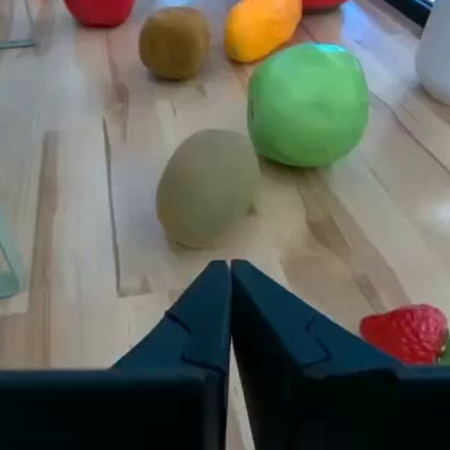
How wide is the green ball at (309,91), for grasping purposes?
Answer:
Maybe 7.0 centimeters.
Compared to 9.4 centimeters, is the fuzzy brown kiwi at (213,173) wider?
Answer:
No
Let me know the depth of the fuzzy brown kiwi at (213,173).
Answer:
Approximately 21.7 centimeters.
